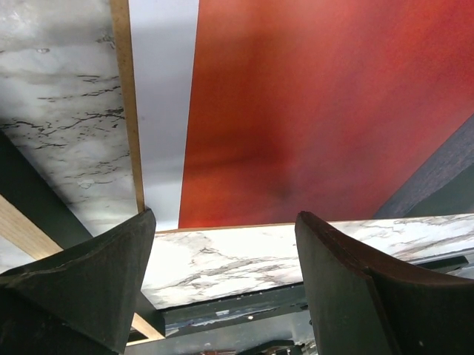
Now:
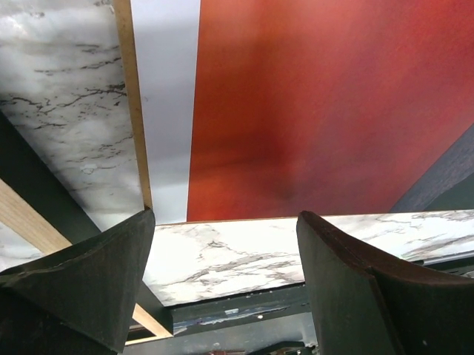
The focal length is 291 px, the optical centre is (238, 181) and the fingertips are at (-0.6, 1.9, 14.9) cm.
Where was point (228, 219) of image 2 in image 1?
[219, 227]
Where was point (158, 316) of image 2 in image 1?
[151, 319]
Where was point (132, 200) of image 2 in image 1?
[127, 211]
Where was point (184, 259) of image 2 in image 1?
[176, 265]
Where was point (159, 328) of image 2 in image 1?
[151, 330]
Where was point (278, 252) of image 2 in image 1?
[267, 257]
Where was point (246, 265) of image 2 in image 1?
[237, 269]
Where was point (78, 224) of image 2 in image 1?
[75, 235]
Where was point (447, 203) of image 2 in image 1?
[426, 209]
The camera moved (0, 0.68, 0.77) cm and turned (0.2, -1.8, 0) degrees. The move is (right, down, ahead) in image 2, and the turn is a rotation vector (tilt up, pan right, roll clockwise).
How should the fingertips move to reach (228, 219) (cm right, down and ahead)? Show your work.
In image 1: (219, 227)
Lens distortion: small
Corrected for the turn = (219, 227) rotated by (-0.2, 1.8, 0) degrees = (228, 228)
Parallax in y = 228 − 219 = 9 px, too small to triangulate
Estimated depth ≈ 17.2 cm
Right of the camera = (x − centre x) × depth ÷ focal length = (228 − 238) × 17.2 ÷ 291 = -0.6 cm
Down from the camera = (y − centre y) × depth ÷ focal length = (219 − 181) × 17.2 ÷ 291 = 2.2 cm
From the fingertips = (right, down, depth) − fingertips = (-0.6, 2.2, 17.2) − (-0.6, 1.9, 14.9) = (0.0, 0.3, 2.3) cm
Between the fingers? no
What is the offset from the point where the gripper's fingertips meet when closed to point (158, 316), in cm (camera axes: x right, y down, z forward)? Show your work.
In image 1: (151, 319)
Lens distortion: small
Corrected for the turn = (151, 319) rotated by (-0.2, 1.8, 0) degrees = (161, 319)
Parallax in x = 161 − 158 = 3 px, too small to triangulate
Estimated depth ≈ 26.6 cm
Right of the camera ≈ -7.4 cm
Down from the camera ≈ 12.6 cm
From the fingertips = (right, down, depth) − fingertips = (-7.4, 12.6, 26.6) − (-0.6, 1.9, 14.9) = (-6.8, 10.7, 11.7) cm
Between the fingers? no
